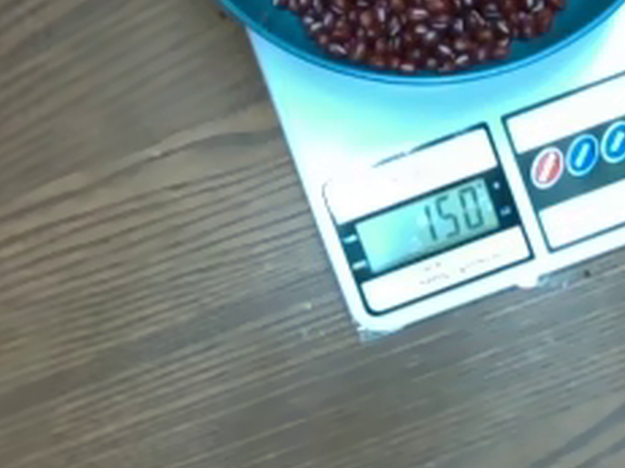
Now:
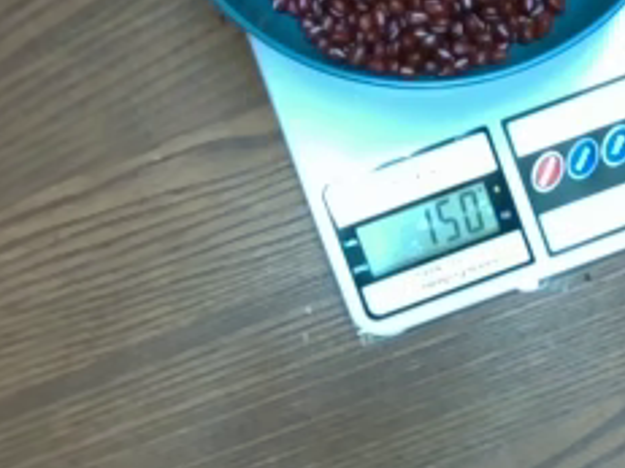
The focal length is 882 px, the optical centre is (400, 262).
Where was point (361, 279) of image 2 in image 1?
[360, 276]
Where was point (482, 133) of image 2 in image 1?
[482, 130]
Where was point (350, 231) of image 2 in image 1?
[349, 227]
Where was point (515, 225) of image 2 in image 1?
[514, 222]
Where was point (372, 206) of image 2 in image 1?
[371, 203]
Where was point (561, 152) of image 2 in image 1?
[560, 149]
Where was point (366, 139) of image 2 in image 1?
[366, 135]
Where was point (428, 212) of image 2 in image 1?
[428, 208]
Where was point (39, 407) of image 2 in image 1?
[37, 403]
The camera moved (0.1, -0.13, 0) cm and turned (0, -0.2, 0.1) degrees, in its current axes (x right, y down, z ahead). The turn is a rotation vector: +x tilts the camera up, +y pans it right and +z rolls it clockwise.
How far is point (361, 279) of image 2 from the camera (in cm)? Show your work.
Same point in image 1: (360, 276)
Lens distortion: small
Corrected for the turn = (360, 276) rotated by (0, 0.2, -0.1) degrees = (363, 276)
Parallax in y = 276 − 279 = -3 px, too small to triangulate
Estimated depth ≈ 34.0 cm
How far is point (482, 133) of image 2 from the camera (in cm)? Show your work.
Same point in image 1: (482, 130)
Lens distortion: small
Corrected for the turn = (482, 130) rotated by (0, 0.2, -0.1) degrees = (485, 130)
Parallax in x = 485 − 482 = 3 px, too small to triangulate
Estimated depth ≈ 33.6 cm
